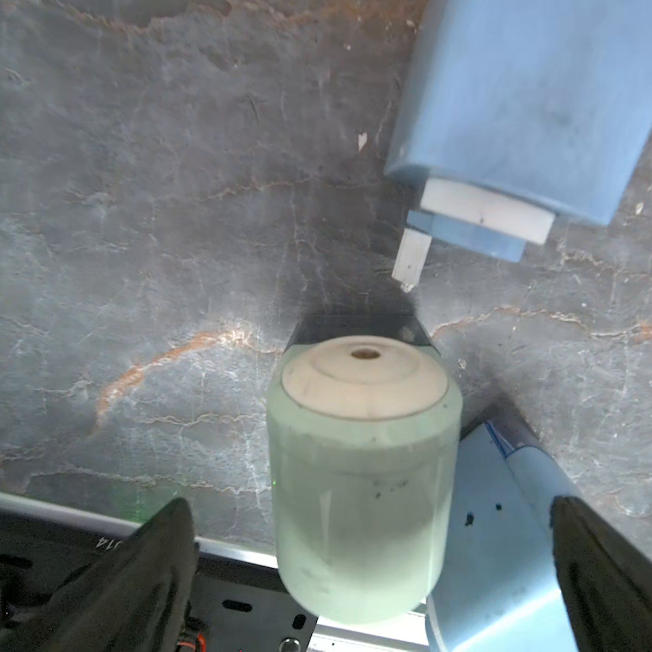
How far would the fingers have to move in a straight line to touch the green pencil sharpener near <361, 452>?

~0.025 metres

